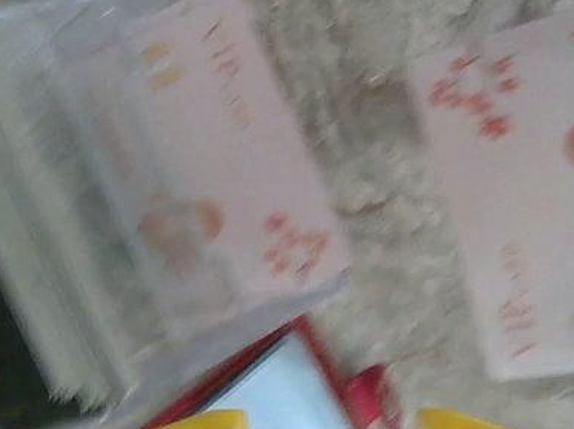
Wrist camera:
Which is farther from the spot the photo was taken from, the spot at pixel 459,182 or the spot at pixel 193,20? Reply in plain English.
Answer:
the spot at pixel 193,20
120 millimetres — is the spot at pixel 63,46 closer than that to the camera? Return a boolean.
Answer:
false
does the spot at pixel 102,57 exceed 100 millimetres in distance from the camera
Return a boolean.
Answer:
true
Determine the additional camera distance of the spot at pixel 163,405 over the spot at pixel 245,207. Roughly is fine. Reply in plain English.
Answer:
It's 32 millimetres farther away.
